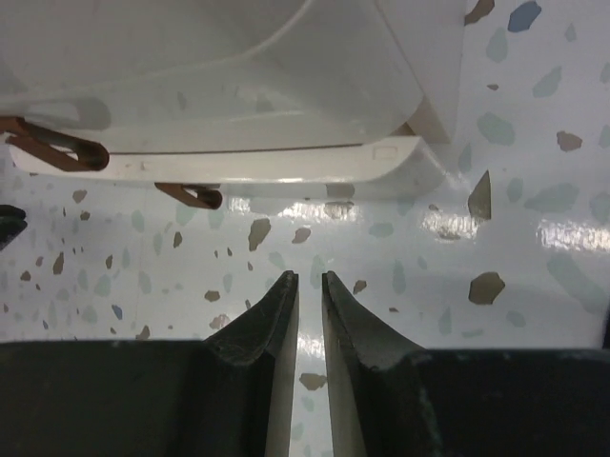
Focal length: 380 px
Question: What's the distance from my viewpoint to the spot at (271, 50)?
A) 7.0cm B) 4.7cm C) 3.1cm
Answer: A) 7.0cm

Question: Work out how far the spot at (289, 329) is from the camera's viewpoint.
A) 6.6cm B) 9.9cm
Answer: B) 9.9cm

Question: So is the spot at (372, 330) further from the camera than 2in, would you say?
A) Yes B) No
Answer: A) Yes

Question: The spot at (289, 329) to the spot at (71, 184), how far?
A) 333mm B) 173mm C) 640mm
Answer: A) 333mm

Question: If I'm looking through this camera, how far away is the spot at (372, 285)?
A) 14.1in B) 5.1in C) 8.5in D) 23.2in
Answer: C) 8.5in

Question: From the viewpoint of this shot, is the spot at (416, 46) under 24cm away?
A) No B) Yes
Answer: B) Yes

